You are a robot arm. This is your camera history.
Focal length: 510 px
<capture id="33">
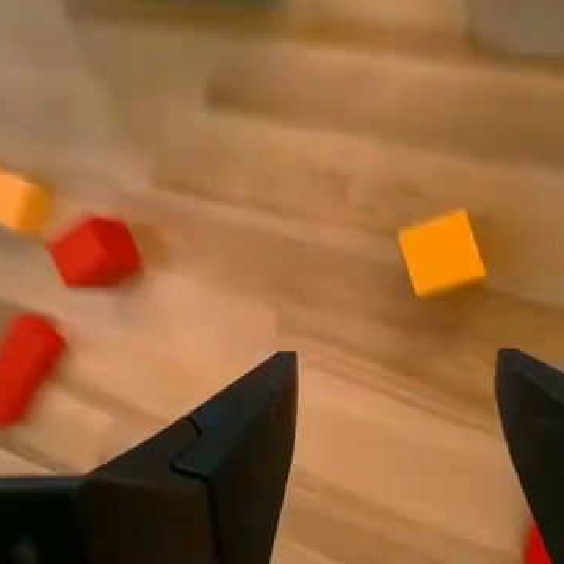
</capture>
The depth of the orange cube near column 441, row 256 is 21.5 cm.
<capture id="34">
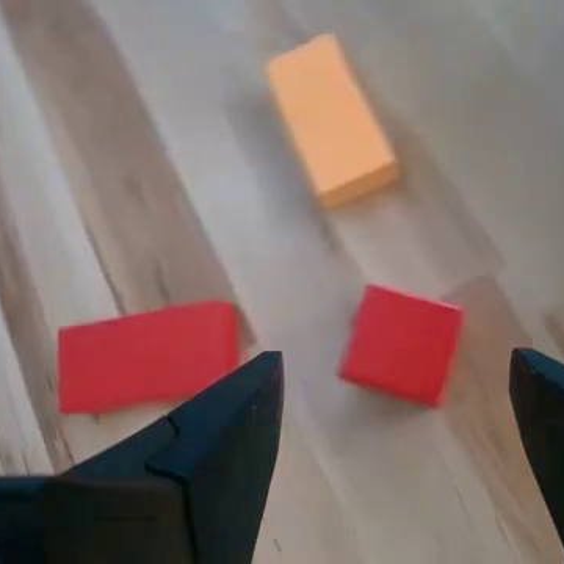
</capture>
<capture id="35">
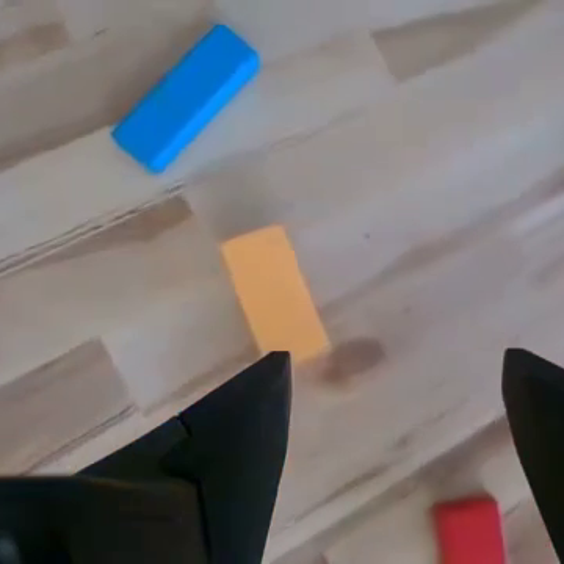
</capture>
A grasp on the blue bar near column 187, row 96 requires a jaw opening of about 2.8 cm.
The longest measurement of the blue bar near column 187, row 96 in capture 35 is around 7.7 cm.
